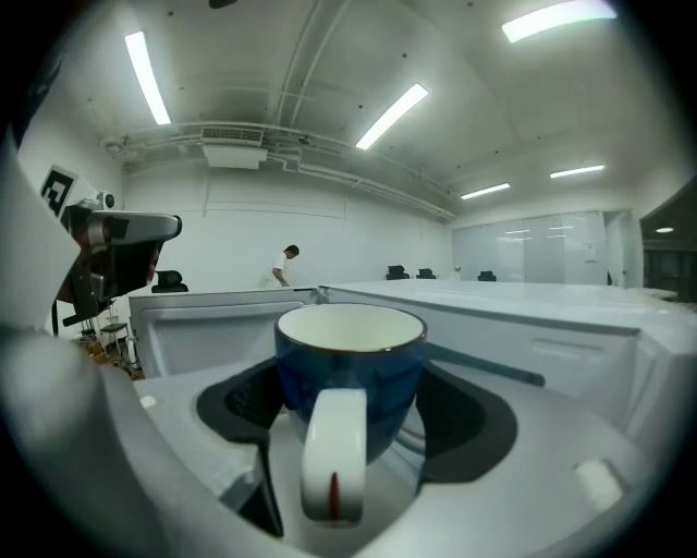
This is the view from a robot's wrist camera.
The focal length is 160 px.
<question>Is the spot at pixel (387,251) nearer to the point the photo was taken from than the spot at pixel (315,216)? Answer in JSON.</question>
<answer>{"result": false}</answer>
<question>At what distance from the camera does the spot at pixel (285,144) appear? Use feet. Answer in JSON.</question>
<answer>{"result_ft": 7.2}</answer>
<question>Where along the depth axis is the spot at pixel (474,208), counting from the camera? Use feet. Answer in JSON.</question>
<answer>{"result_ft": 14.1}</answer>
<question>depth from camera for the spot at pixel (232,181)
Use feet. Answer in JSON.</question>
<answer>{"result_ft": 7.7}</answer>
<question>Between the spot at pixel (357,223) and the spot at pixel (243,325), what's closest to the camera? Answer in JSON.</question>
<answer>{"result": "spot at pixel (243,325)"}</answer>
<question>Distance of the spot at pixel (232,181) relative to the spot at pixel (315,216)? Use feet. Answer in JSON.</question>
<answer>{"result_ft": 5.6}</answer>
